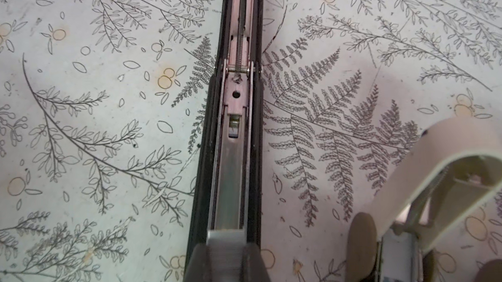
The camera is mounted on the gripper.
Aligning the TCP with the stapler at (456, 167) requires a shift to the right.
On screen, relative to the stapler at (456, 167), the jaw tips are lower.
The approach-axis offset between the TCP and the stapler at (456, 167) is 12 mm.
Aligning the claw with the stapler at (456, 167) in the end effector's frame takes 77 mm to the right and 27 mm up.
